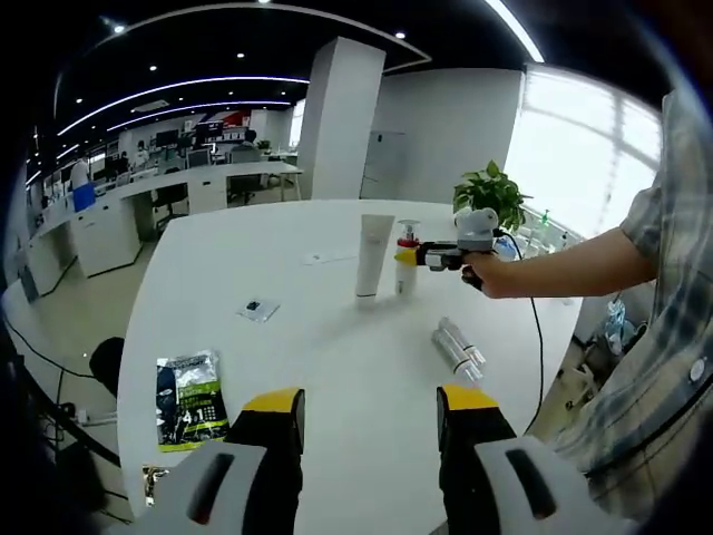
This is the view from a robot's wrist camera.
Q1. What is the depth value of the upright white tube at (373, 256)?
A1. about 40.4 cm

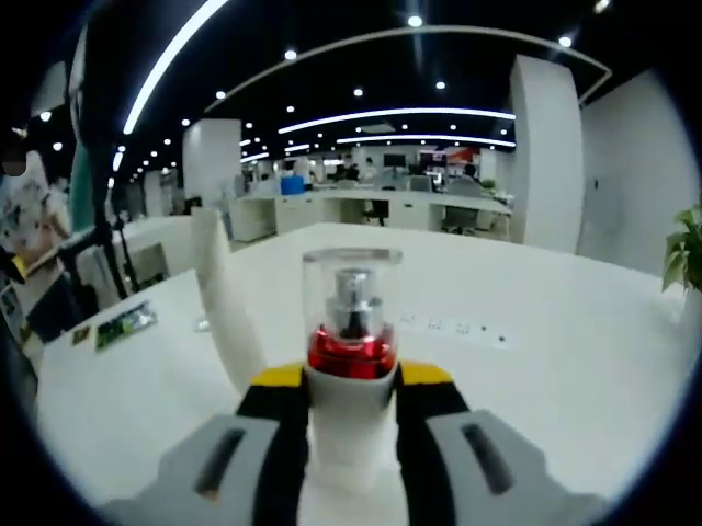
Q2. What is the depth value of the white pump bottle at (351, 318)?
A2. about 8.3 cm

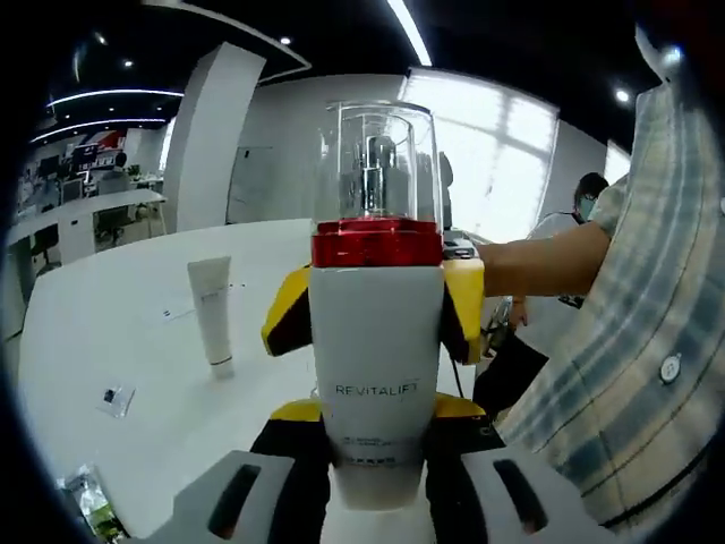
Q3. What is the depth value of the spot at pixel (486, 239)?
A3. about 214.4 cm

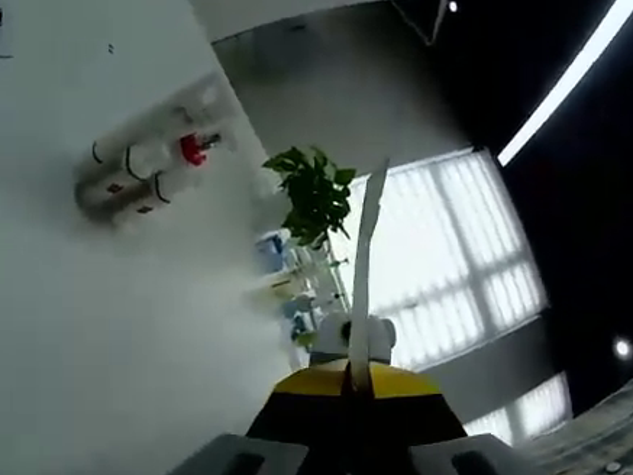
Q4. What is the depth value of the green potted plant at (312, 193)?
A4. about 104.5 cm

